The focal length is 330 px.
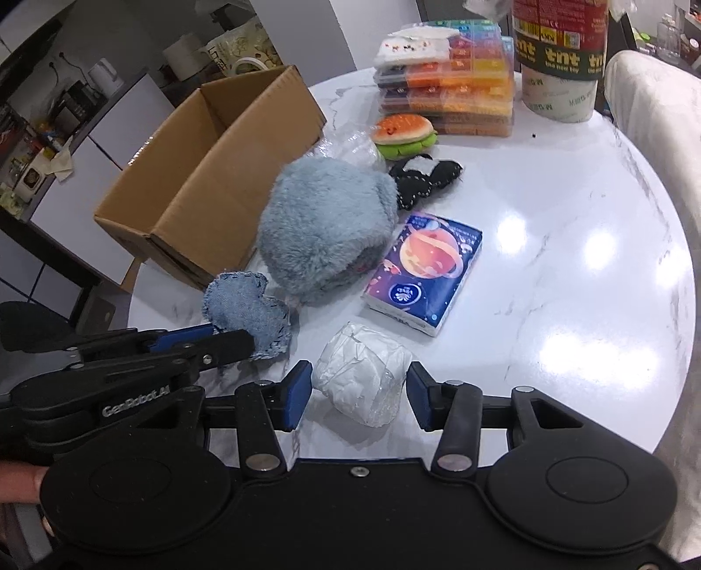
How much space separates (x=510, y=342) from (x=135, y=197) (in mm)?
373

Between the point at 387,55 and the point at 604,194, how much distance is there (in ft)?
0.801

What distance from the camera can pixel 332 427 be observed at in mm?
193

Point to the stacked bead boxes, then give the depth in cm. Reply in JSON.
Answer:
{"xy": [454, 82], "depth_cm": 24.5}

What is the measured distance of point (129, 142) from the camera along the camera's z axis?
4.086ft

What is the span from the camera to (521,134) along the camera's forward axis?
259mm

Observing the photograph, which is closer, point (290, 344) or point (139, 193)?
point (290, 344)

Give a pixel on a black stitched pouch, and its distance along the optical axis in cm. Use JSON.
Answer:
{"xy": [423, 178], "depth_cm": 23.7}

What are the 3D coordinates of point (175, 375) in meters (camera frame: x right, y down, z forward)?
(-0.079, 0.036, 0.121)

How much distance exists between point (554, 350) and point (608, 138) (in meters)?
0.235

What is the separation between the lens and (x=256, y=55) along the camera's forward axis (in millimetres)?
859

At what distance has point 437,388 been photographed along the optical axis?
10.3cm

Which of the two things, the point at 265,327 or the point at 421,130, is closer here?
the point at 265,327

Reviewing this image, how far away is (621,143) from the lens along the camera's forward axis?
22.1 cm

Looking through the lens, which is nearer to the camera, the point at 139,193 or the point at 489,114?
the point at 489,114

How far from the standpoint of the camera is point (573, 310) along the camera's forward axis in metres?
0.178

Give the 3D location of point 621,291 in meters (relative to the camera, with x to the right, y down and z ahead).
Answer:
(0.180, 0.001, 0.171)

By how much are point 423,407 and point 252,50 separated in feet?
3.909

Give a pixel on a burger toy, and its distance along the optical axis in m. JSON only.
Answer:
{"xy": [405, 133], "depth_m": 0.249}

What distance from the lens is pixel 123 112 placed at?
1.152 metres
